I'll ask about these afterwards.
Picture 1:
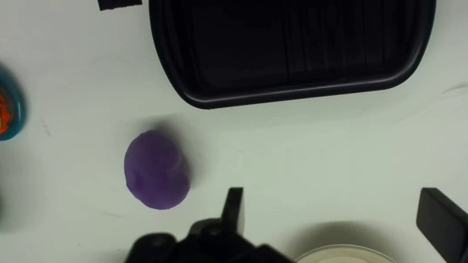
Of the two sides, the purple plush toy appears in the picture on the left.
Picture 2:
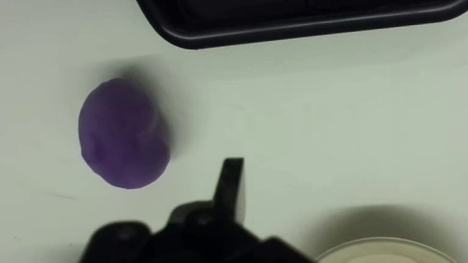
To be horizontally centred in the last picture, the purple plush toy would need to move right.
